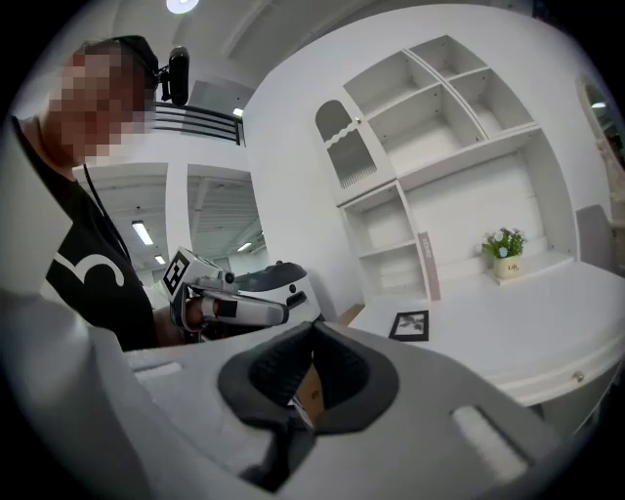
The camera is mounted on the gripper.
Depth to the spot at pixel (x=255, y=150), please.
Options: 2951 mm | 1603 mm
1603 mm
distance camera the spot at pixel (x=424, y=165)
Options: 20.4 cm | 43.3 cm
43.3 cm
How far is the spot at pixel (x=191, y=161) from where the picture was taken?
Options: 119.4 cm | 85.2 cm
119.4 cm
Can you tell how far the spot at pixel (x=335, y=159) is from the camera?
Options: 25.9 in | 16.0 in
25.9 in
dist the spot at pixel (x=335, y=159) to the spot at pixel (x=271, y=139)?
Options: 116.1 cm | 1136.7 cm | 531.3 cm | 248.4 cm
116.1 cm
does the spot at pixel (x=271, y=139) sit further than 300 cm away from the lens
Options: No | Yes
No
